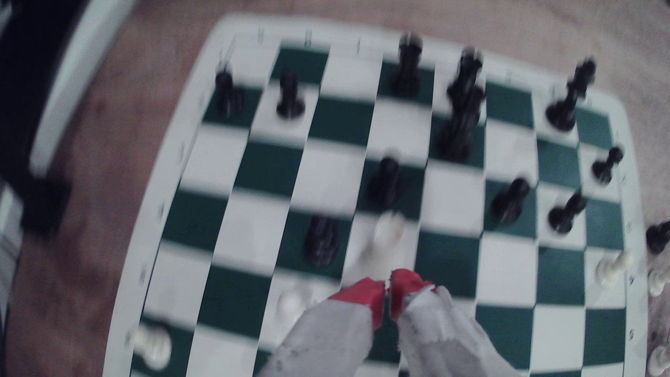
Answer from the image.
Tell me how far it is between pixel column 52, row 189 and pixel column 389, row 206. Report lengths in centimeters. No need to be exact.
23
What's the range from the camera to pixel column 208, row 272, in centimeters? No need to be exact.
22
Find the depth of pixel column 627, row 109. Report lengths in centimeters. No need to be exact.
28
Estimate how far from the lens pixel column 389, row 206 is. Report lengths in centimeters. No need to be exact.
24
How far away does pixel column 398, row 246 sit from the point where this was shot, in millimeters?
233
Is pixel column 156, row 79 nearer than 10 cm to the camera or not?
nope
